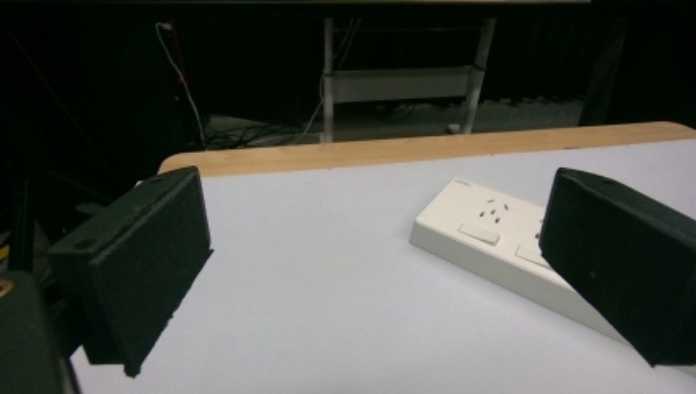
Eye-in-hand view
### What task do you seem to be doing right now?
I seem to be reaching toward the power strip on the table, perhaps to grasp it or press a switch.

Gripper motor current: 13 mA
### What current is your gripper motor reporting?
13 mA

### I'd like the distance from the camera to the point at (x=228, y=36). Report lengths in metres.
1.79 metres

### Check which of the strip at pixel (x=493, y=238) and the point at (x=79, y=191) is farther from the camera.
The point at (x=79, y=191)

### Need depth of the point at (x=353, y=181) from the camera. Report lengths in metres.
0.39 metres

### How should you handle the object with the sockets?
Grip its sides, avoid the sockets

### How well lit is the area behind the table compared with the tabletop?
Much darker than the tabletop

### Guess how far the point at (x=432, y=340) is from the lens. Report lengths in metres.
0.23 metres

